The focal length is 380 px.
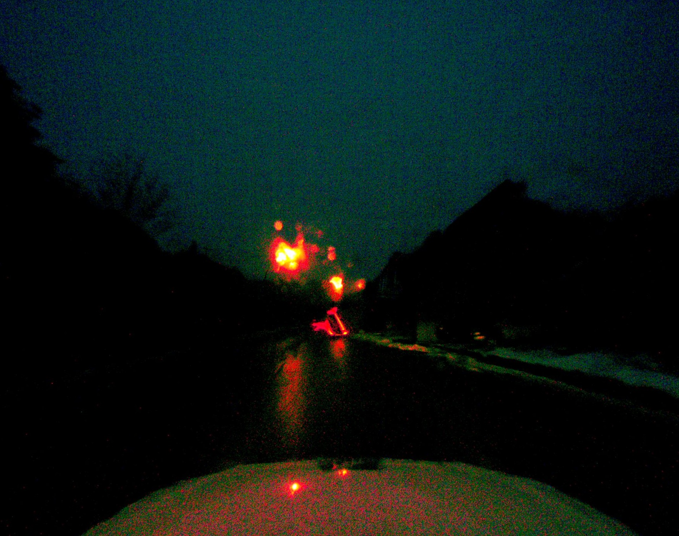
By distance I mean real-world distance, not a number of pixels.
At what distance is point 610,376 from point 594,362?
6.12ft

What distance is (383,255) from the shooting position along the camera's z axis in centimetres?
3655

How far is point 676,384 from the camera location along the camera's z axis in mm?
6770

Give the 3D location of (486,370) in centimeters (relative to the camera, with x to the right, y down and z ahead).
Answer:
(418, 287, 1035)

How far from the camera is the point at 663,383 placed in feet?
22.9

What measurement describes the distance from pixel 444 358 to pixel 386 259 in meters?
22.6

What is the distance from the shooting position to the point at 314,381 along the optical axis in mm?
9027

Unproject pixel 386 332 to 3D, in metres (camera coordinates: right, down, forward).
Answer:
(3.88, 5.10, 30.05)

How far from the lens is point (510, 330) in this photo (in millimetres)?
16688

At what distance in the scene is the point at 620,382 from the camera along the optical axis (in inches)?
300

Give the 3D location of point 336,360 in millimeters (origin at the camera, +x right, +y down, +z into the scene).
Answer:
(-94, 3314, 13452)

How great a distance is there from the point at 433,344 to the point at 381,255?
57.4ft

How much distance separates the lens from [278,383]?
8.74 metres

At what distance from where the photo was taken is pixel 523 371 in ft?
31.4

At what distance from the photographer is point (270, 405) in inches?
258

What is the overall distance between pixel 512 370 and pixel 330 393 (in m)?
5.66
